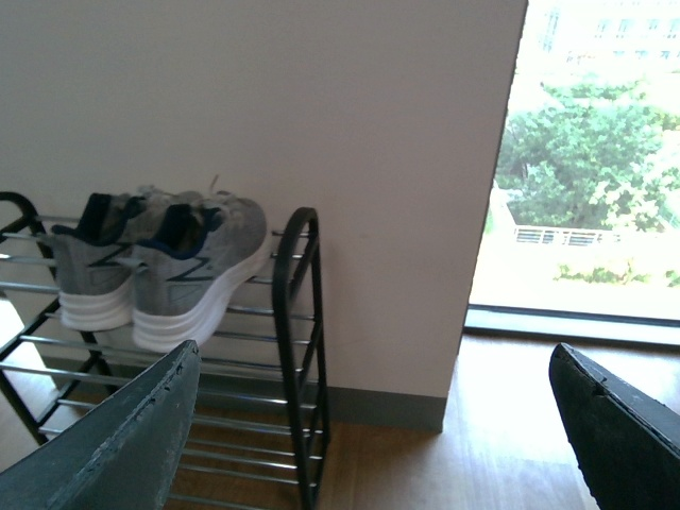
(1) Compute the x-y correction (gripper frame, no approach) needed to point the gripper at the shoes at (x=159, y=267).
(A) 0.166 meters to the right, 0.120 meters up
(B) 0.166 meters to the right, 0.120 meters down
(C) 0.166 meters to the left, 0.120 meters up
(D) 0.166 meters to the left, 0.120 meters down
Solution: (D)
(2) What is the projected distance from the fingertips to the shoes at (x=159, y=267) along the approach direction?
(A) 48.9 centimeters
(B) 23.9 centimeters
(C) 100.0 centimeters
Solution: (B)
